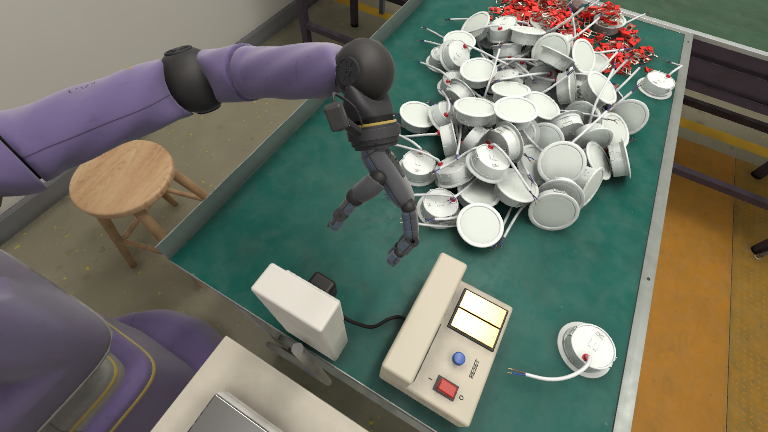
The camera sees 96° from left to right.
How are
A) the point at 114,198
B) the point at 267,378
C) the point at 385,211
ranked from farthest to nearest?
the point at 114,198
the point at 385,211
the point at 267,378

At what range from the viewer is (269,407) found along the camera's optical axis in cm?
52.2

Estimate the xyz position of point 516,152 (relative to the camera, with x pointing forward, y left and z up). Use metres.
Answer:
(0.692, -0.265, 0.127)

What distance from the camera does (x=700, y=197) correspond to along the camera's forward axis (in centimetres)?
170.2

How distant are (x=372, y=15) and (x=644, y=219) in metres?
2.275

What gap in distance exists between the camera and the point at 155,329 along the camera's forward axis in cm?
109.5

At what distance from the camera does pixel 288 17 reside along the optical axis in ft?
7.500

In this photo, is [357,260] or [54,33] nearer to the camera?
[357,260]

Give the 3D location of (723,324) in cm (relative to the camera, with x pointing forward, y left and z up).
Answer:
(138.0, -135.2, -43.2)

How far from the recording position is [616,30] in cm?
104.6

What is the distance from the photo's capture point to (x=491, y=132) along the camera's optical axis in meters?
0.710

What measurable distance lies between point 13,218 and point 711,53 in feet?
8.665

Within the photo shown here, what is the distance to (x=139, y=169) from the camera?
108.3cm

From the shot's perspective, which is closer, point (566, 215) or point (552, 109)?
point (566, 215)

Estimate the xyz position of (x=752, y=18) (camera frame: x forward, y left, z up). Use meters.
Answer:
(1.168, -1.242, 0.666)

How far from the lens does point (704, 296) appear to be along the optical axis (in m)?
1.437

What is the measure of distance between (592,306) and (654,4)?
3.901 feet

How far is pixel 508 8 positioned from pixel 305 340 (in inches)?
44.75

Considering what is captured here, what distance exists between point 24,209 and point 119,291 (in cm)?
57.3

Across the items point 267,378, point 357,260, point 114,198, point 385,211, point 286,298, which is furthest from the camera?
point 114,198

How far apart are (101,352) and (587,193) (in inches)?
37.63

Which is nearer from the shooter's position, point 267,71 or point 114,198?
point 267,71

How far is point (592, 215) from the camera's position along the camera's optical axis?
2.377ft
